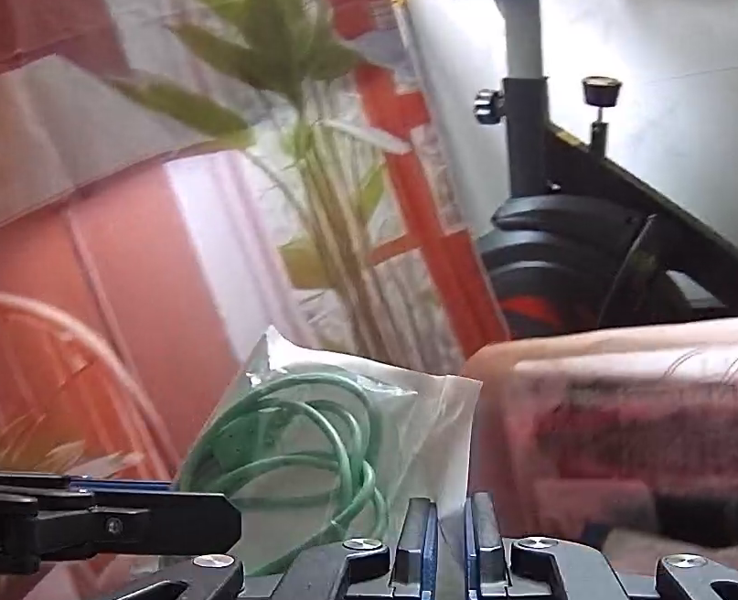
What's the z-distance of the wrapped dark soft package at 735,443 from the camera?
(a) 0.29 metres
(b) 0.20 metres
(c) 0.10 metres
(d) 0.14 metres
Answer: a
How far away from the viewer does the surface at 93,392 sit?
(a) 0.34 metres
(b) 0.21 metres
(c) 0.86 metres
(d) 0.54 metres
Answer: d
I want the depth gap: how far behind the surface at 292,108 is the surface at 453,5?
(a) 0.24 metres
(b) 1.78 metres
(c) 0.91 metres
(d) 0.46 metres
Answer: d
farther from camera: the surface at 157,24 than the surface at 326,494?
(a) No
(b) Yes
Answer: b
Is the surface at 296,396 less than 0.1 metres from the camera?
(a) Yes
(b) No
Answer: b
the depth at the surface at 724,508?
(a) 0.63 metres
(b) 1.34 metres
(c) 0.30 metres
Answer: c
